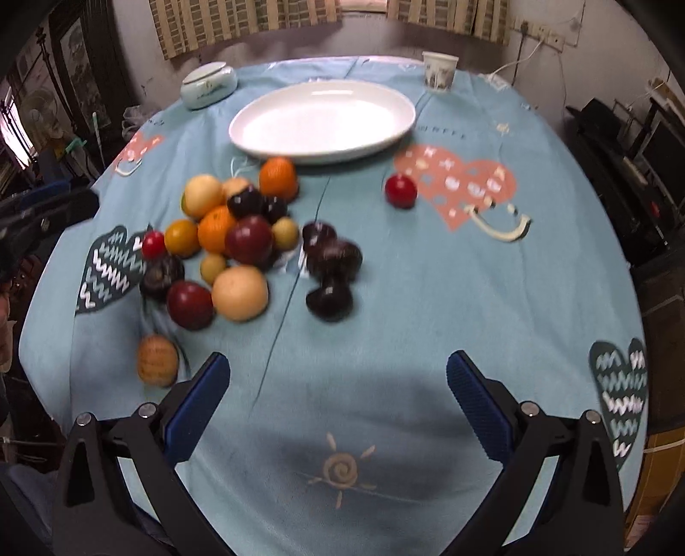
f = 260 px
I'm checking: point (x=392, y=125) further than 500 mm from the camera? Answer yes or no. No.
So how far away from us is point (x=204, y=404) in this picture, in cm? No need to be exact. 8 cm.
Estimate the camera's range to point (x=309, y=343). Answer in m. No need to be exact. 0.19 m.
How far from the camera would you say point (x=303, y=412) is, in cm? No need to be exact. 16 cm.
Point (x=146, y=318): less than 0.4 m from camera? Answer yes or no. Yes.
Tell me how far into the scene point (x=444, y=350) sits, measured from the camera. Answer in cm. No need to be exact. 18 cm.
